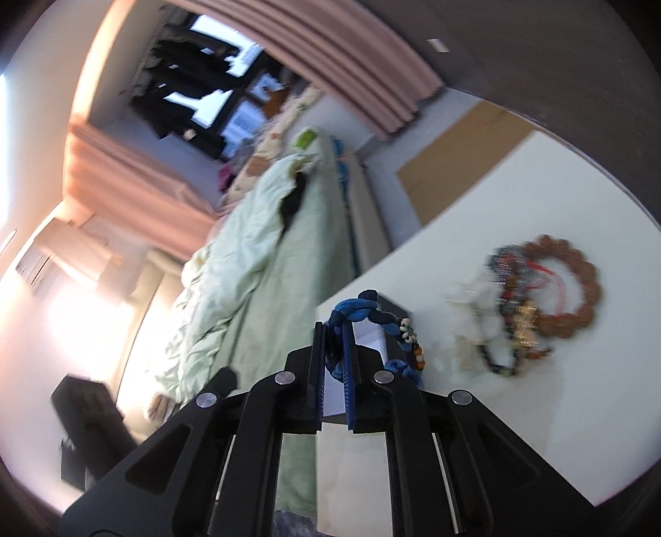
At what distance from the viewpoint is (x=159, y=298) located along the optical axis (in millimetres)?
2047

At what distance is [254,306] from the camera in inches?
28.76

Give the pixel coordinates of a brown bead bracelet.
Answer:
(587, 285)

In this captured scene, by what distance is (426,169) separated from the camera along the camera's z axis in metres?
1.132

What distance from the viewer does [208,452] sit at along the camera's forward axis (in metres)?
0.054

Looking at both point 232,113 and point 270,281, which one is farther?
point 232,113

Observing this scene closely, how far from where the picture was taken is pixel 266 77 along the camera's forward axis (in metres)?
2.008

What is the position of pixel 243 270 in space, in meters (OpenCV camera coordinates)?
(-0.283, 0.020, 0.792)

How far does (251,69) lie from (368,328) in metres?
2.710

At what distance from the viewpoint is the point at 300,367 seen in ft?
0.315

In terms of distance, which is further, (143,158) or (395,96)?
(143,158)

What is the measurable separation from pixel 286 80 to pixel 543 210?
1.784m

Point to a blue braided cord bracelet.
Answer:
(356, 311)

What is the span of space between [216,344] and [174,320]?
67.5 centimetres

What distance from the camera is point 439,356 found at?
0.226 metres

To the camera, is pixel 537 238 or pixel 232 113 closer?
pixel 537 238

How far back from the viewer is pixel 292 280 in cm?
60.0

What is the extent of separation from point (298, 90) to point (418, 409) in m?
1.919

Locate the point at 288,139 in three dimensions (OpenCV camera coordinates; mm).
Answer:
(-304, -878, 1623)

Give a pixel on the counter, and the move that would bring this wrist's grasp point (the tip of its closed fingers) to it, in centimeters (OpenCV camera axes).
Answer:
(517, 413), offset (14.7, 8.3, 0.6)
